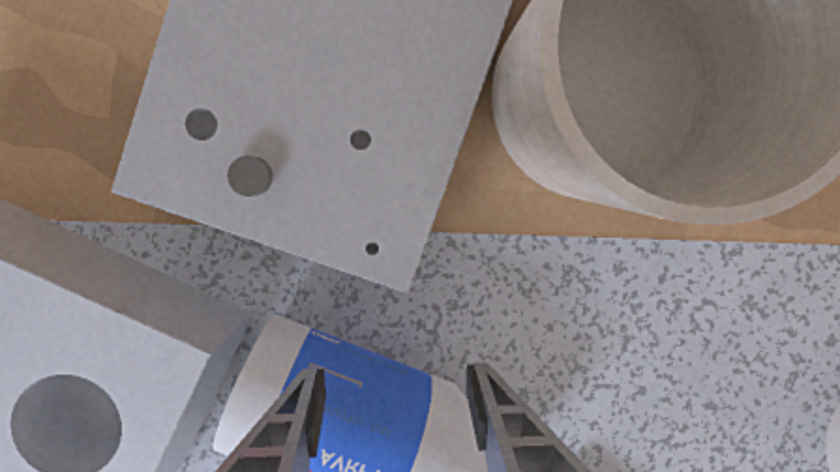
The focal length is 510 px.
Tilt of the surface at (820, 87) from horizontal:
88 degrees
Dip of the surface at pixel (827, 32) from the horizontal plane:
88 degrees
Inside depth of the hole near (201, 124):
0.9 centimetres
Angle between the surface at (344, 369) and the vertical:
30 degrees
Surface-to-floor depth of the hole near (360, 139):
0.8 centimetres
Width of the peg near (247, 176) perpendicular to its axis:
1.4 centimetres
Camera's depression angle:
83 degrees
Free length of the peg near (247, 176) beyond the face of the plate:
0.7 centimetres
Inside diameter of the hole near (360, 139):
0.7 centimetres
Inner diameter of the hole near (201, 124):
1.1 centimetres
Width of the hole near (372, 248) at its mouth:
0.5 centimetres
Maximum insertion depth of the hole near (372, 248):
0.8 centimetres
